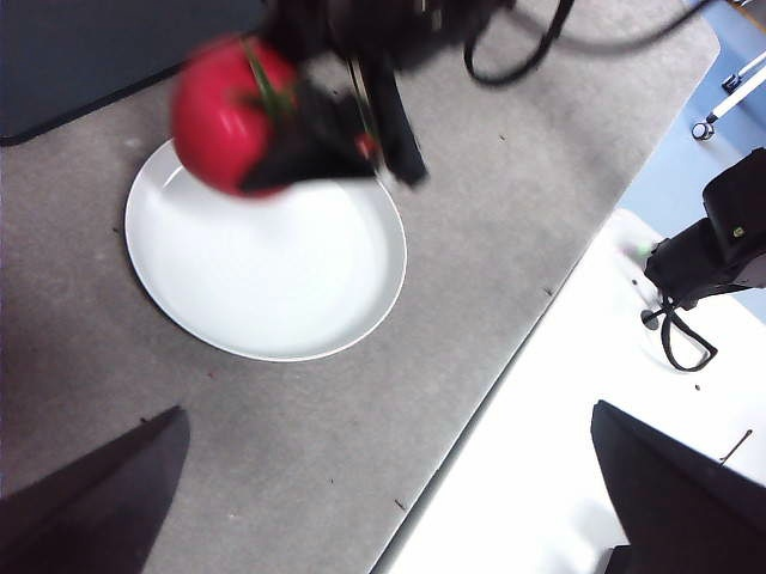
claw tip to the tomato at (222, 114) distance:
19 cm
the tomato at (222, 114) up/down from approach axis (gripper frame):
6 cm up
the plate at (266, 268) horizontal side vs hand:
left
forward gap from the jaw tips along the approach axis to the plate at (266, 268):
24 cm
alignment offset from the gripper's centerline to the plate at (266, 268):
9 cm left and 5 cm down
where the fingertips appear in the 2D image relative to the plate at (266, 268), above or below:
below
